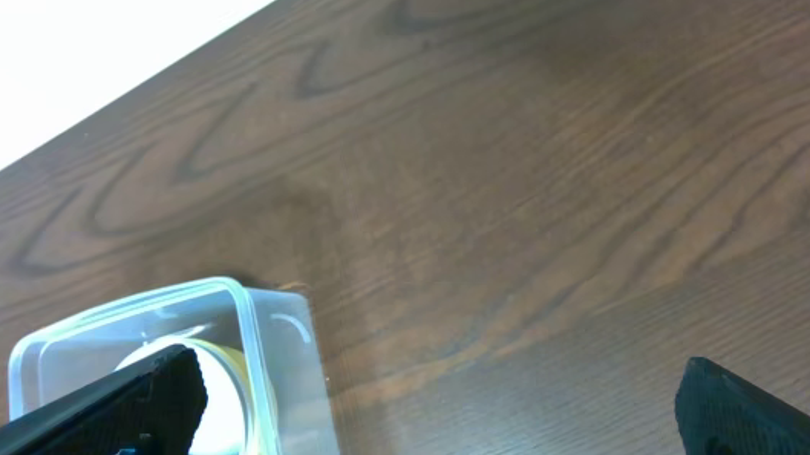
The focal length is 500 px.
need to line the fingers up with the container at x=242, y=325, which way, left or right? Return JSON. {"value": "left"}
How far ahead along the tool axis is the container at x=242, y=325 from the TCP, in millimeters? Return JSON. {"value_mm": 161}
